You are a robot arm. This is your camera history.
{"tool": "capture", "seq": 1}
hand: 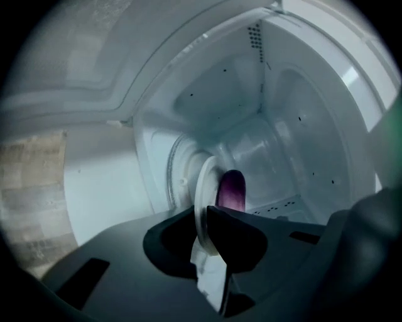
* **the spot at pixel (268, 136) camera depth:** 22.2 cm
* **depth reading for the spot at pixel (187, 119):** 15.5 cm
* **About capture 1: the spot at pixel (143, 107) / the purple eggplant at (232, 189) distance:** 16.7 cm
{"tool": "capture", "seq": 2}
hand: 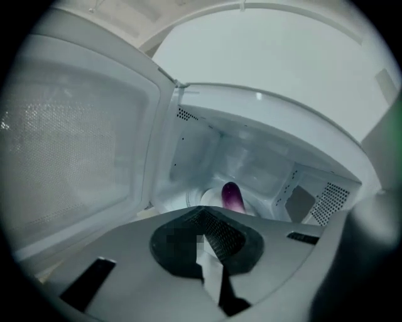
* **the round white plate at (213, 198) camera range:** 23.2 cm
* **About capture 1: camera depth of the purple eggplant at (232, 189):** 13.1 cm
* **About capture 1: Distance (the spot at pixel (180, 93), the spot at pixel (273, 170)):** 27.9 cm
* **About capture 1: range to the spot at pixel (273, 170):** 22.5 cm
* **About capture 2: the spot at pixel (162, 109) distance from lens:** 10.9 cm
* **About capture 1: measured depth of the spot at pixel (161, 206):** 10.7 cm
